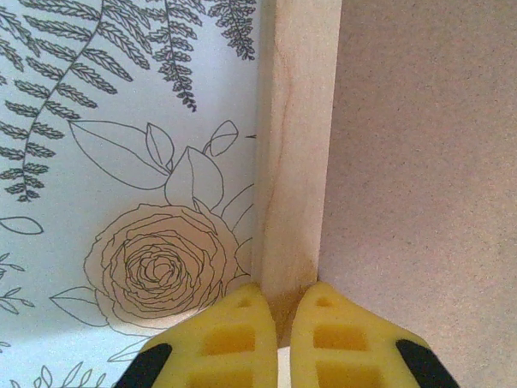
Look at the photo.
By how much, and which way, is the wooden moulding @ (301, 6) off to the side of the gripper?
right 4 mm
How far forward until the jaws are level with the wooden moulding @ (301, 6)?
19 mm
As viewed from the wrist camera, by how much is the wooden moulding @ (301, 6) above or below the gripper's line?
up 75 mm
